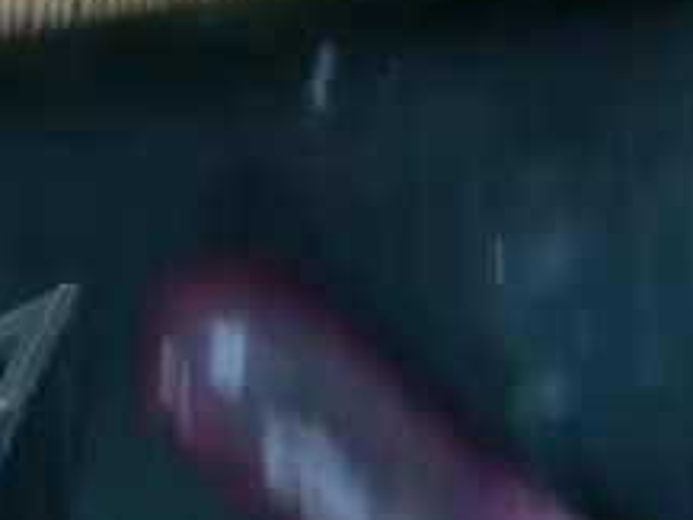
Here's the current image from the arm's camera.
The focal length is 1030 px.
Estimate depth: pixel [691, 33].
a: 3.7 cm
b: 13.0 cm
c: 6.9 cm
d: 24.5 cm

d

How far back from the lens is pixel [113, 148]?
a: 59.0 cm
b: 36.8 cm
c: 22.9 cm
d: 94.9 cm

c

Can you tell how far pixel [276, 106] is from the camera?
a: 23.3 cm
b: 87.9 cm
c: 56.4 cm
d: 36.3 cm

a

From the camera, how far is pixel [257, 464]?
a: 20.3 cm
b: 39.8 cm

a

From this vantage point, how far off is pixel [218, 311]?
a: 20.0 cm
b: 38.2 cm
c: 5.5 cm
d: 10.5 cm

a

